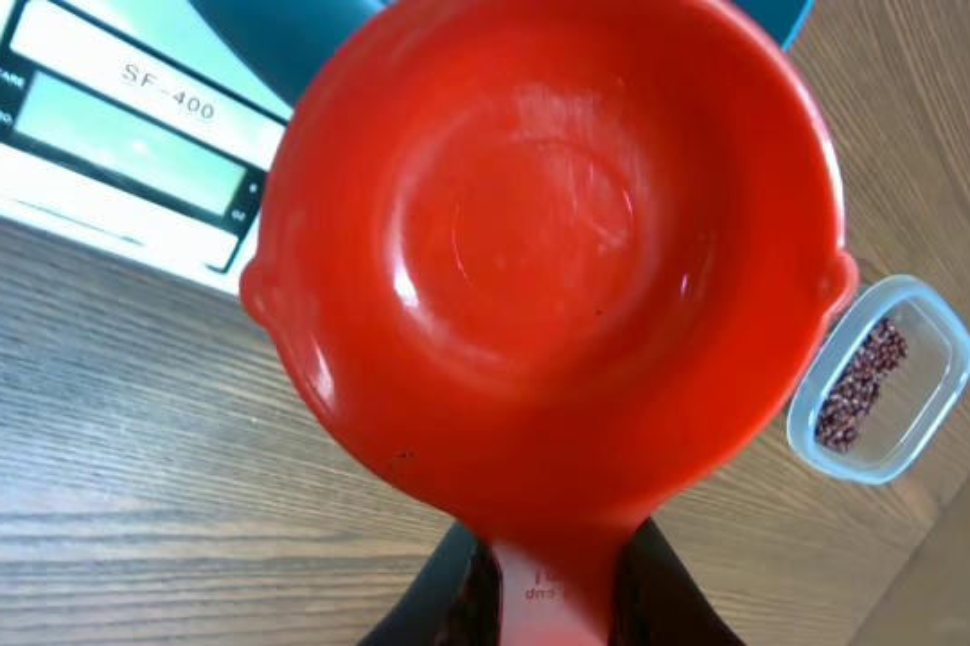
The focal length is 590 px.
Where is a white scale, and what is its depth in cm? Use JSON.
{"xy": [139, 119], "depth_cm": 16.3}
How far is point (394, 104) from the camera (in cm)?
8.1
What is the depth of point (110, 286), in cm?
19.2
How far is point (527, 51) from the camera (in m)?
0.082
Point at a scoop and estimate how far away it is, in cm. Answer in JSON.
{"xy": [550, 279], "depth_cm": 9.4}
